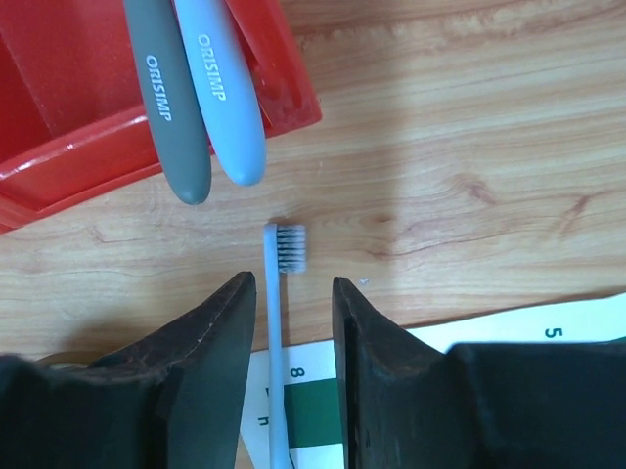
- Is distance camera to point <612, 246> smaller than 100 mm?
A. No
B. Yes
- A
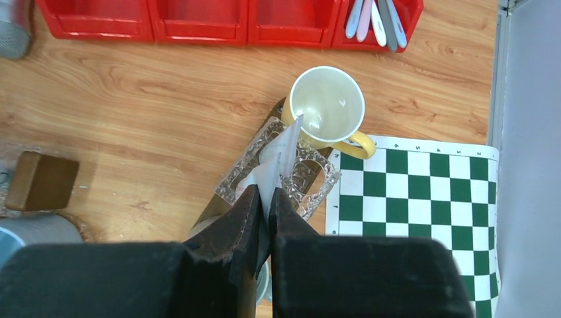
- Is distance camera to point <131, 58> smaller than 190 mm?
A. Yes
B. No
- B
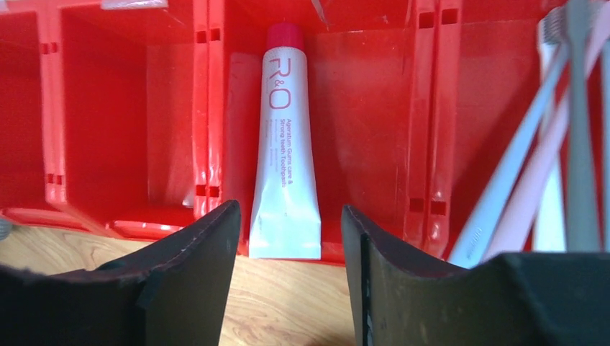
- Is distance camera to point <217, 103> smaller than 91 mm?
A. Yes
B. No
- B
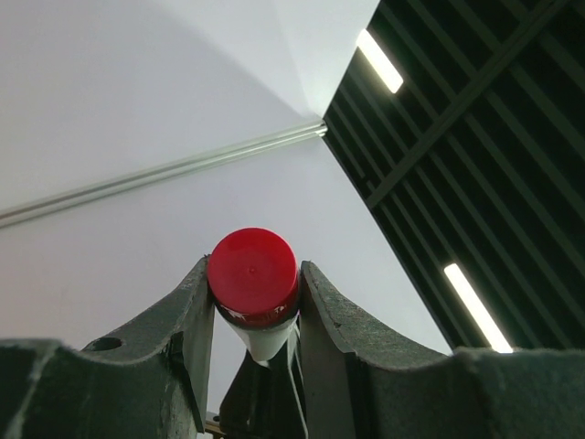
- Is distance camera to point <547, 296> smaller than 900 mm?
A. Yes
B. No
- B
